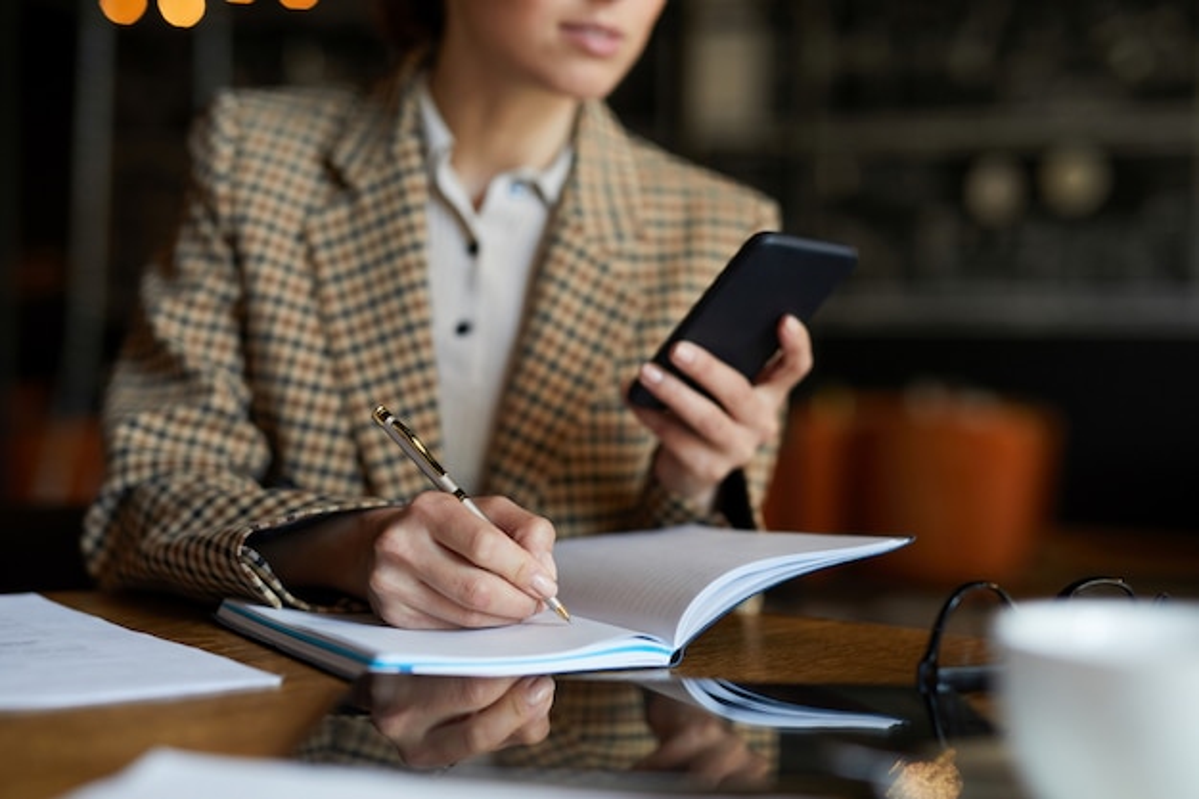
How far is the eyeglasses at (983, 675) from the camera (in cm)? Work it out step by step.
Edge pixels: (931, 729), (1125, 579)
Real size: about 13.0 cm
Size in pixels = sqrt((1125 - 931)^2 + (729 - 579)^2) = 245 px
Focal length: about 1600 px
Distance = focal length * real size / size in pixels = 1600 * 13.0 / 245 = 84.9 cm
